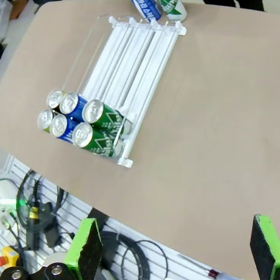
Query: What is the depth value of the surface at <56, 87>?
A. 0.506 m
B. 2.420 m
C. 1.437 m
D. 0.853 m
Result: D.
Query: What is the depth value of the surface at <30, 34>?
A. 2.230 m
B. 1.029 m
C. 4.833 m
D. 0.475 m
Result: B.
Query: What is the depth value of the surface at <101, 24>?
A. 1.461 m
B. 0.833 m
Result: B.
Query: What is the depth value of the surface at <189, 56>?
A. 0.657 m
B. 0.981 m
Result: A.
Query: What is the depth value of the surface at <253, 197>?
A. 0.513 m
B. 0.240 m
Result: A.
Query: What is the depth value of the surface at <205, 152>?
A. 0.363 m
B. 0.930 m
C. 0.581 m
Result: C.
